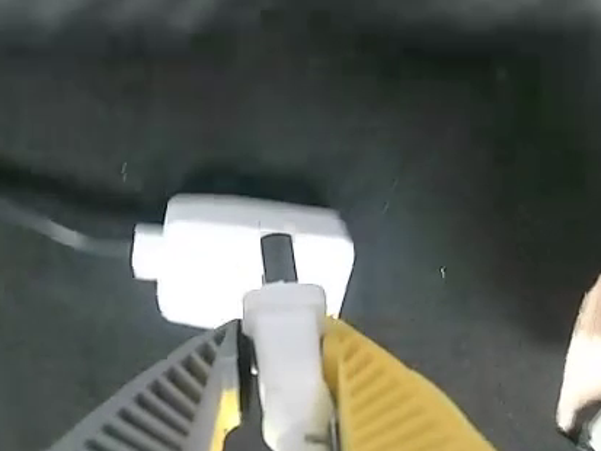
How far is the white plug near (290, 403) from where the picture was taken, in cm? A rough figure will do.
12cm

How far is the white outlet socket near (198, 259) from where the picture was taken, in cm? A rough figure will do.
18cm

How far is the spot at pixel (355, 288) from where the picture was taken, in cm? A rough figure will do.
21cm

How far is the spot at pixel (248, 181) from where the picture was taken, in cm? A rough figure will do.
19cm

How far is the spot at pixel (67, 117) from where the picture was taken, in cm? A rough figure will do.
17cm

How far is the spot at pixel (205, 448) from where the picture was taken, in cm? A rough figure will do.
10cm

